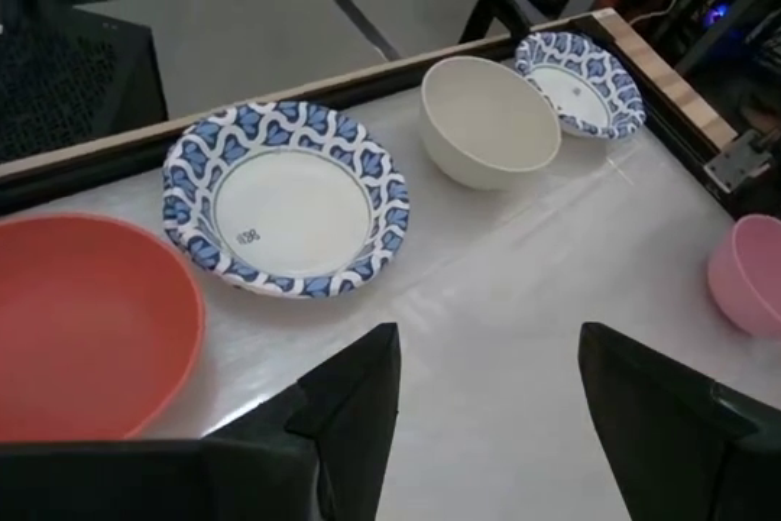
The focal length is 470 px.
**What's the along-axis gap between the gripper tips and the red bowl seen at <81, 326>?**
6.9 in

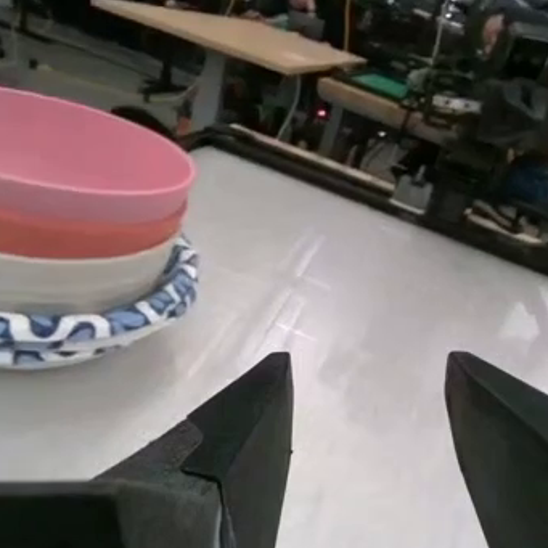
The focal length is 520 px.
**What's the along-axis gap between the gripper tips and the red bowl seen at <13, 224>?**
5.0 in

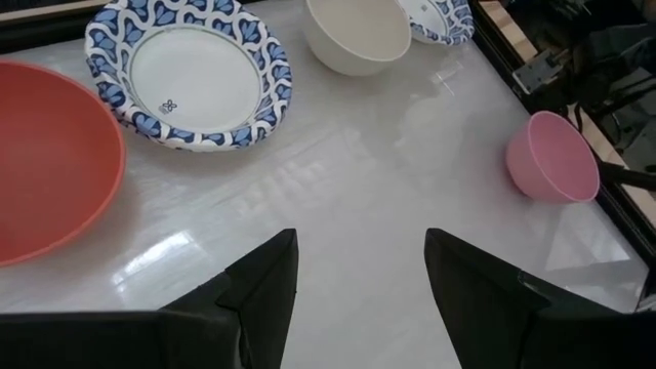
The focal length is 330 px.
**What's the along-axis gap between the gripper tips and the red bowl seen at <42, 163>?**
6.6 in

